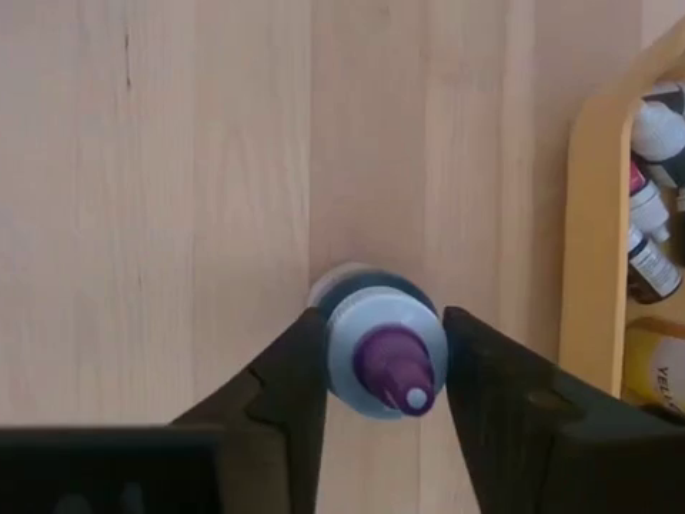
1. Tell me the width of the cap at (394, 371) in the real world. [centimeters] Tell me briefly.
The estimated width of the cap at (394, 371) is 1.3 centimetres.
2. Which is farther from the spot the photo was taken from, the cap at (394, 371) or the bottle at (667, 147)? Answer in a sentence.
Given the cap at (394, 371) and the bottle at (667, 147), the farther one from the lens is the bottle.
